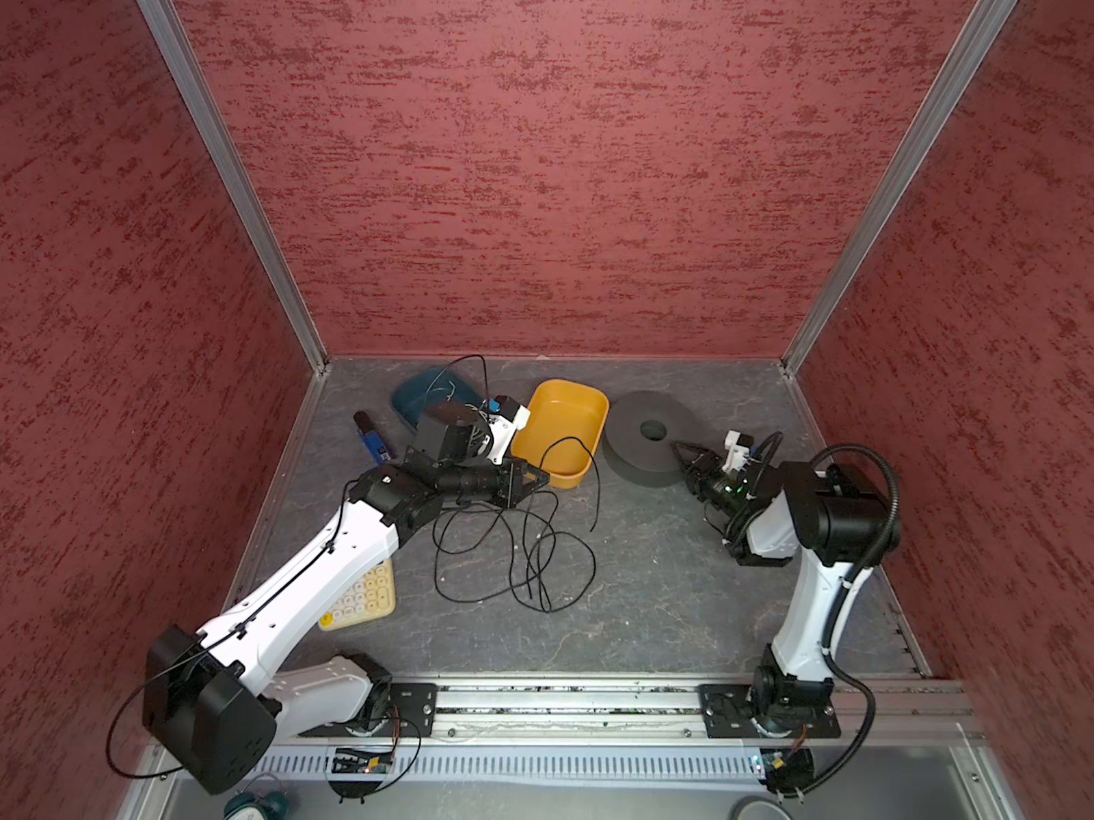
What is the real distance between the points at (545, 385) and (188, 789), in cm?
88.9
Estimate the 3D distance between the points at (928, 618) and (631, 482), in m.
0.541
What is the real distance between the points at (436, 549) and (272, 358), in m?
0.555
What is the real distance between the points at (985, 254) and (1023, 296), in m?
0.094
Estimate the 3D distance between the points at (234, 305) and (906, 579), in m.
1.338
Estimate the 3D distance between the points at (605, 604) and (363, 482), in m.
0.519
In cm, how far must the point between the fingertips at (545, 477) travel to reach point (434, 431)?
22.8
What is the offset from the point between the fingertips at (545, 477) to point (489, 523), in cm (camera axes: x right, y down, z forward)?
-10.3, 12.2, 22.3
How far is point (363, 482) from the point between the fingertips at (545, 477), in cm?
28.1
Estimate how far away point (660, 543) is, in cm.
94.2
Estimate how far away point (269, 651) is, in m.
0.421
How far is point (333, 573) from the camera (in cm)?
47.1
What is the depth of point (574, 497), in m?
0.995
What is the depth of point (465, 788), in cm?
70.0
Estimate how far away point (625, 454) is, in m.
0.988
